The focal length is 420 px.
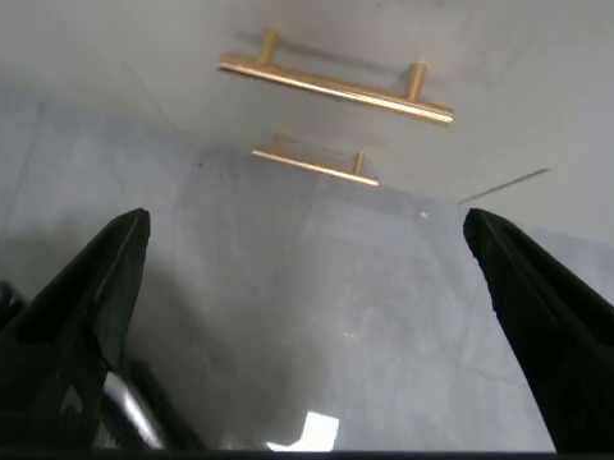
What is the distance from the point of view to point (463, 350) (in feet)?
2.35

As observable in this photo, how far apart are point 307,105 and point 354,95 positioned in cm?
9.1

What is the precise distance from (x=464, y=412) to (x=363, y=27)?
665 mm

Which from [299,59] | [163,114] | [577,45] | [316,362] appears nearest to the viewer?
[577,45]

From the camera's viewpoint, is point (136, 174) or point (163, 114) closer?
point (163, 114)

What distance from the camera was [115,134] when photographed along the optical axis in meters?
0.70

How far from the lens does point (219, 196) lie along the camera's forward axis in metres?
0.70

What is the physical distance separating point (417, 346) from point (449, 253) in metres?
0.17

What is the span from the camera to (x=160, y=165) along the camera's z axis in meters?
0.70

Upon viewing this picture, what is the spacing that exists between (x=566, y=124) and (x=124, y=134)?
2.111ft

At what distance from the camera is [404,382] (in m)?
0.70

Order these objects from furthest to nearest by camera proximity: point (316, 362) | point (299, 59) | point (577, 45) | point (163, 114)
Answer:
1. point (316, 362)
2. point (163, 114)
3. point (299, 59)
4. point (577, 45)

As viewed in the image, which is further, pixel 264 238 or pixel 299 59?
pixel 264 238

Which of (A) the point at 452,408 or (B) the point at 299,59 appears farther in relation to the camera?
(A) the point at 452,408

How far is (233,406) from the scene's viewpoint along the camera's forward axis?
68.1cm

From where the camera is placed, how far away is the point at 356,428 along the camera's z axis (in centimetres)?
68.6

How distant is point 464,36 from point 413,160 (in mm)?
222

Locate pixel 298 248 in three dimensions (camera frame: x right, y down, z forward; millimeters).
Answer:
(-16, 31, 708)

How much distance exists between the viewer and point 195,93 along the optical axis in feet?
1.33

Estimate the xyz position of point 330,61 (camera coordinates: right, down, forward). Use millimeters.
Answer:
(15, -109, 275)

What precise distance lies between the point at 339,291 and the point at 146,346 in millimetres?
332

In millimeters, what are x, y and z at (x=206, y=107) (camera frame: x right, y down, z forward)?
(-107, -130, 440)

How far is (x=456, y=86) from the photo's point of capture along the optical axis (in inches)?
10.44
